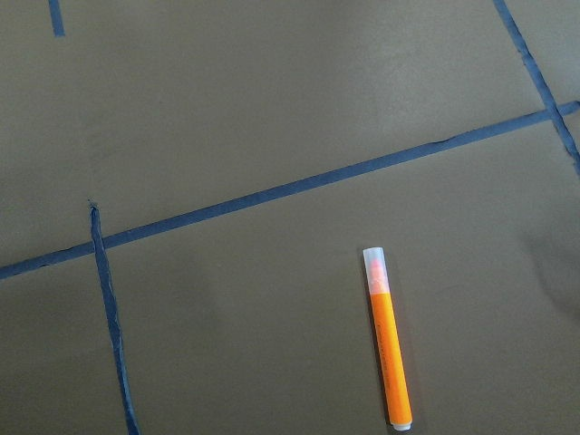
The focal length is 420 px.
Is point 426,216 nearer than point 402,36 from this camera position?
Yes

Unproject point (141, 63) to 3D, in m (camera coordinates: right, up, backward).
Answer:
(-0.136, 0.142, -0.385)

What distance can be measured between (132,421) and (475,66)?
40.7cm

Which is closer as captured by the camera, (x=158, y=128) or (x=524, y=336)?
(x=524, y=336)

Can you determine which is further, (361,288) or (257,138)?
(257,138)

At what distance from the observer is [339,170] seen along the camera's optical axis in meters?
0.355

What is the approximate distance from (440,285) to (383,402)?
0.100 m

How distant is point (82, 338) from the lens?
0.333 m

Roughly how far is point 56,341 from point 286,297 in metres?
0.186

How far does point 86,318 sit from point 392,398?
0.806 feet

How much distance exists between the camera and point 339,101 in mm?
369

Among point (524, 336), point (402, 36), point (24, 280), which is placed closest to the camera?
point (524, 336)

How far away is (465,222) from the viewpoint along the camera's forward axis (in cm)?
34.2

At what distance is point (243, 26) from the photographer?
0.389 metres

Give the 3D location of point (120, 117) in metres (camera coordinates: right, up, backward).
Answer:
(-0.150, 0.091, -0.374)

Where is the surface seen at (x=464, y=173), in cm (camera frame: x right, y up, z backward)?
(14.4, 3.9, -35.0)

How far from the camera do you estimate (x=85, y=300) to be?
0.340 m

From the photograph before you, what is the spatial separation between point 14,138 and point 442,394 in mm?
417

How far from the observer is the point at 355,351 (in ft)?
1.060

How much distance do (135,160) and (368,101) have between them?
208 millimetres

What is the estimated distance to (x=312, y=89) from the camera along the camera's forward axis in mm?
372

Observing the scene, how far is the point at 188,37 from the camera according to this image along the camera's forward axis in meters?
0.388

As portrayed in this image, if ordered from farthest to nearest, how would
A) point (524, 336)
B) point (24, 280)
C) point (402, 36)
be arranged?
point (402, 36)
point (24, 280)
point (524, 336)
